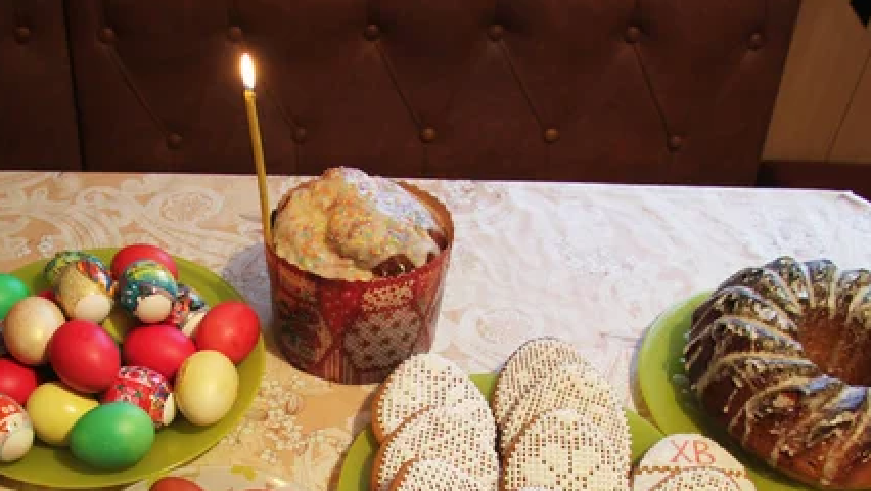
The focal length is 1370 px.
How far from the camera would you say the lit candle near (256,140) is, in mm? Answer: 971 mm
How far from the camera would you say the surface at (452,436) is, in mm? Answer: 943 mm
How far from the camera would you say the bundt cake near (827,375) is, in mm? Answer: 1022 mm
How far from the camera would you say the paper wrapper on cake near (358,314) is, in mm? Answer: 994 mm
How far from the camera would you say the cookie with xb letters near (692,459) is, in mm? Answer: 956 mm
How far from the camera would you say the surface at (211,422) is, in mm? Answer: 987 mm
